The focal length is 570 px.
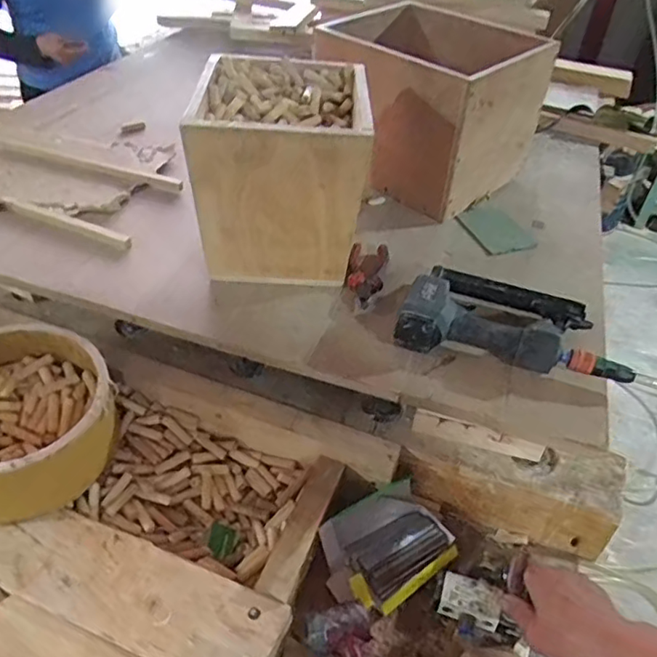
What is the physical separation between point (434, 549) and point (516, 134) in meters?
0.731

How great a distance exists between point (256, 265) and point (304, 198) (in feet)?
0.410

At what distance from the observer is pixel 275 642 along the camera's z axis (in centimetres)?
57.6

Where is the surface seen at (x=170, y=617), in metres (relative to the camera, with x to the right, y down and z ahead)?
(-0.163, 0.298, 0.590)

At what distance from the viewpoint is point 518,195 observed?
3.393ft

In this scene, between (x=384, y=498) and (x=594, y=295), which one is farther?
(x=594, y=295)

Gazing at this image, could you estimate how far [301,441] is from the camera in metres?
0.731

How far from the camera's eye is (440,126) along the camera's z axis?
88.1 centimetres

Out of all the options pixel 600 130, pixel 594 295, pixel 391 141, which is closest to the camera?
pixel 594 295

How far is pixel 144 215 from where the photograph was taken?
94.7 cm

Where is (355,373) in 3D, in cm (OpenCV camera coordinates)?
(3.2, 5.4, 69.4)

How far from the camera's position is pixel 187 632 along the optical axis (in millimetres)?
579

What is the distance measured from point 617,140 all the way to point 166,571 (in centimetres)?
124.1

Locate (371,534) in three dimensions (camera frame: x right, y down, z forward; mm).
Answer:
(54, 255, 708)

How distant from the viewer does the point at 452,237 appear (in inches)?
36.78

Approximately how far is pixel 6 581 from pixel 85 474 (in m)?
0.135

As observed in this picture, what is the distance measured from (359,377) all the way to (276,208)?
0.794ft

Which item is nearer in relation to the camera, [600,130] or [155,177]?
[155,177]

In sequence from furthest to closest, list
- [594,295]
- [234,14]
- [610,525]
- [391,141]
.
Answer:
[234,14] → [391,141] → [594,295] → [610,525]

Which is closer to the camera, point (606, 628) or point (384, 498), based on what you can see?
point (606, 628)

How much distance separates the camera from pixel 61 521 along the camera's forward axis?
660mm

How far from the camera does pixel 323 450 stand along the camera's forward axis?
0.728 m

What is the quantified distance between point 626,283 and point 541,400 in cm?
198.6
